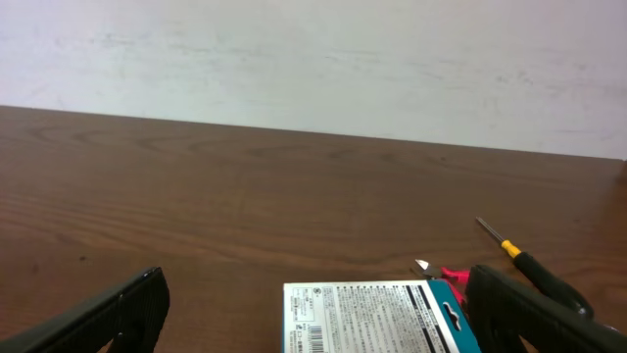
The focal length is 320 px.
Relative to the gripper, how far over to the left or right is the screwdriver located at 534,265? Reply in plain English.
Maybe 0.230m to the right.
Straight-line distance, gripper fingertips to the box located at 377,316? Reply in plain English.
0.188m.
How far should the end effector advance along its axis to be level with the screwdriver located at 534,265? Reply in plain English.
Around 0.188m forward.
